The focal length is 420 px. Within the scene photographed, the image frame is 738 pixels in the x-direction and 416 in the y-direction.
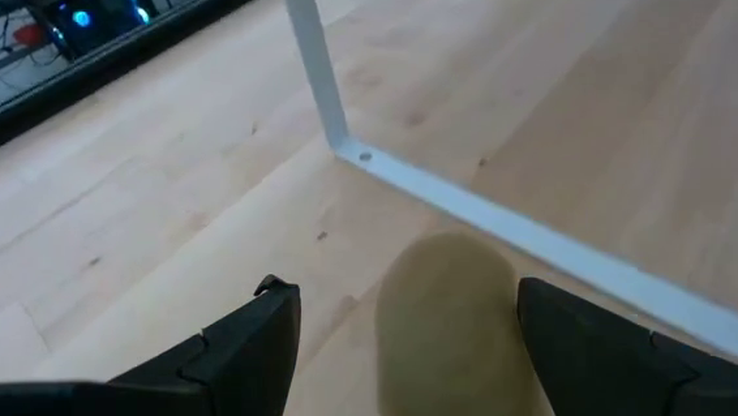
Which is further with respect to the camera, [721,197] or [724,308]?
[721,197]

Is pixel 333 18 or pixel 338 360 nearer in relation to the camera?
pixel 338 360

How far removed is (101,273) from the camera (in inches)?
7.98

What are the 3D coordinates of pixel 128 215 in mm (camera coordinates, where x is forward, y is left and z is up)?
(228, 131, -4)

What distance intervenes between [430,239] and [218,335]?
12.5cm

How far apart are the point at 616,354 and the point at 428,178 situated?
0.148 metres

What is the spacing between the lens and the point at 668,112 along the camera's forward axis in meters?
0.216

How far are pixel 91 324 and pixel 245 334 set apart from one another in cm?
15.4

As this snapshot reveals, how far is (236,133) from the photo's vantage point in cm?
26.2

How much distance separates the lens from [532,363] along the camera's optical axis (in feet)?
0.318

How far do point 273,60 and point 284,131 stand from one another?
0.290 ft

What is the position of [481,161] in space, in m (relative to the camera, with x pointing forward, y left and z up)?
(0.214, -0.057, 0.024)

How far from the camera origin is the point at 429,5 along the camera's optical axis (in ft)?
1.101

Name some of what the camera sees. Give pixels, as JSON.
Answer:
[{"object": "brown kiwi", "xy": [451, 326]}]

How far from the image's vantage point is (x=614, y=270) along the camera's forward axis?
0.163 meters

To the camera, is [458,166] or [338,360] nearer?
[338,360]

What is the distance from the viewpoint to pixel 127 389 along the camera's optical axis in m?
0.041

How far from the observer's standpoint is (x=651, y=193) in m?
0.184
